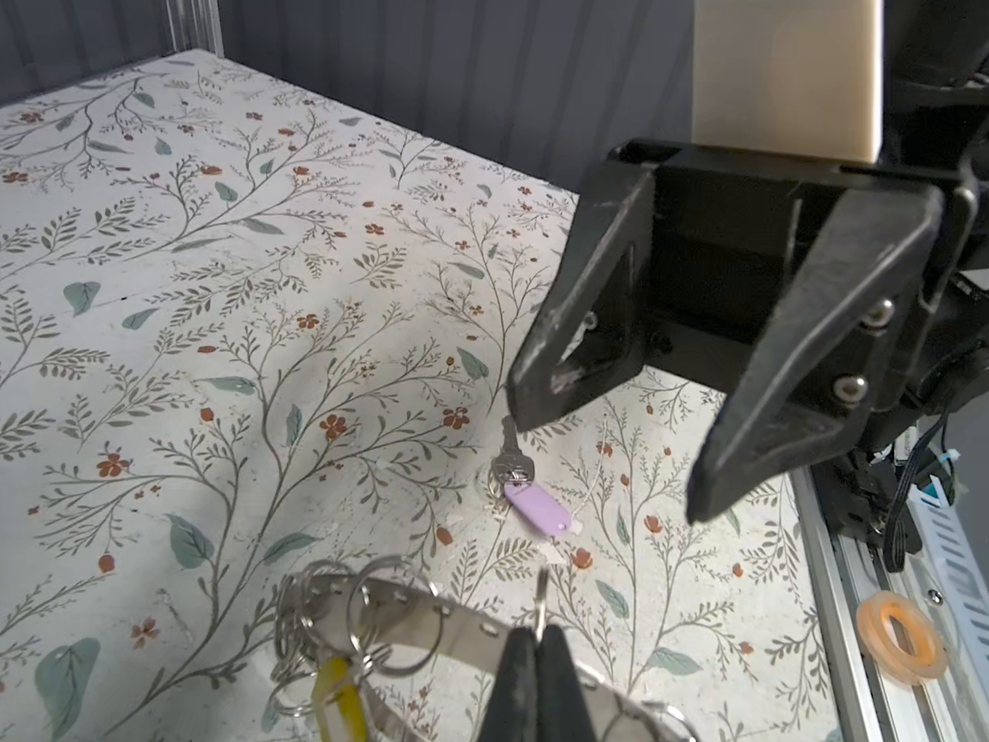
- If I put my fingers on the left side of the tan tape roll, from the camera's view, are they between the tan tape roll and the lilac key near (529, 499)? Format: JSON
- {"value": "yes"}
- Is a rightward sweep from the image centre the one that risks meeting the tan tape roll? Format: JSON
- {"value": "yes"}
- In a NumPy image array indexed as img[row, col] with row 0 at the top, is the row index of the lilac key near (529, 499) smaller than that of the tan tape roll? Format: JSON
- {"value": "yes"}
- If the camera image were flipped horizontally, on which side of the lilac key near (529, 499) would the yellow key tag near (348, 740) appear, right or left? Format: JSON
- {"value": "right"}
